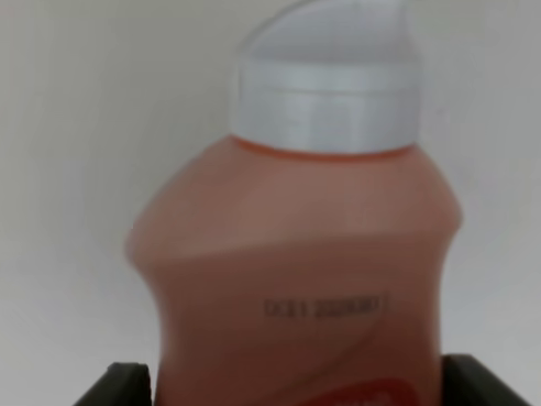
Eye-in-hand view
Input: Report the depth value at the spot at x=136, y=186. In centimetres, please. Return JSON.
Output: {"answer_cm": 17.8}
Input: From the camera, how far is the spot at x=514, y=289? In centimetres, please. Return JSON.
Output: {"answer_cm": 19.8}
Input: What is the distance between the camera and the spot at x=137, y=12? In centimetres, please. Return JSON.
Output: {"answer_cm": 16.5}
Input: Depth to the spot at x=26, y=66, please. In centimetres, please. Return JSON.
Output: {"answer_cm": 16.6}
